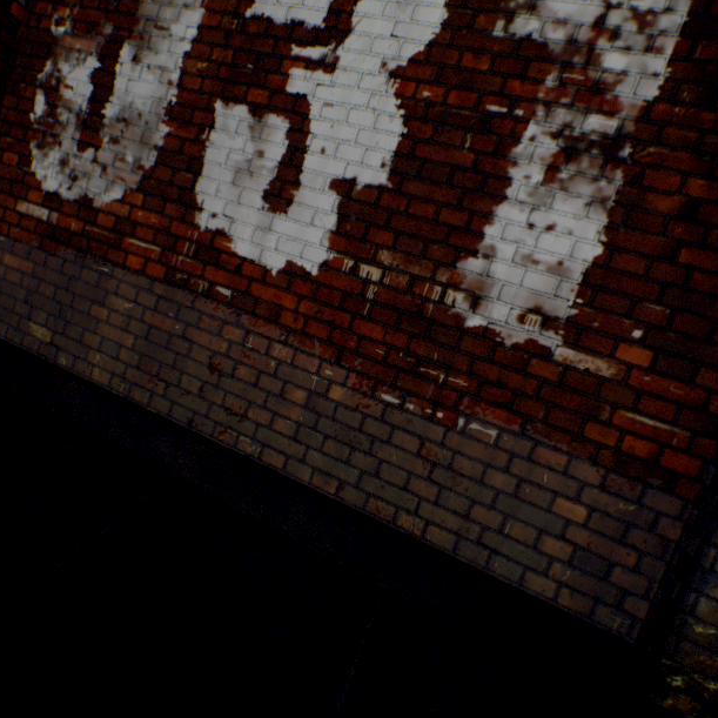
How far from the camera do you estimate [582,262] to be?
167 cm

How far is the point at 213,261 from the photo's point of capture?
217 cm

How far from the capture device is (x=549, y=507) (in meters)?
1.67

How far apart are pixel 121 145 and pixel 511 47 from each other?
7.44 feet

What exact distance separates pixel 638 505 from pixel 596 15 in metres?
2.17

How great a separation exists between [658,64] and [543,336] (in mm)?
1251

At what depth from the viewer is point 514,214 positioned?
1.75 m

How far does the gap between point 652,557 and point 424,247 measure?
169 centimetres

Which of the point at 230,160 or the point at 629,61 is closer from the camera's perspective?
the point at 629,61

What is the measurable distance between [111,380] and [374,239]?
5.96 ft

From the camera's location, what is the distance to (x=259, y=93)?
6.97 feet

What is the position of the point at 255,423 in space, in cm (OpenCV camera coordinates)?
(-57, 36, 207)

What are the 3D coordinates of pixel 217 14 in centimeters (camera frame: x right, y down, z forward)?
(-81, -198, 221)

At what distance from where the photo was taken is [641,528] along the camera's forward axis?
1577 millimetres

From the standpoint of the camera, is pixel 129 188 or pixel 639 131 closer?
pixel 639 131

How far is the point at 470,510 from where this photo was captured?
1.76 metres

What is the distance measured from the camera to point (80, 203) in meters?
2.44

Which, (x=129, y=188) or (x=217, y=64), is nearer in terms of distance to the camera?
(x=217, y=64)

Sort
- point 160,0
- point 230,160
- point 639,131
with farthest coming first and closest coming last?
point 160,0, point 230,160, point 639,131

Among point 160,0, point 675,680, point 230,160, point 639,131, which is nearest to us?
point 675,680

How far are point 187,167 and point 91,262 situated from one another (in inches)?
34.4

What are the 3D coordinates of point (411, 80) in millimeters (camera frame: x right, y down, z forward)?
(265, -1390, 1899)

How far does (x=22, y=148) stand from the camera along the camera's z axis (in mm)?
2586
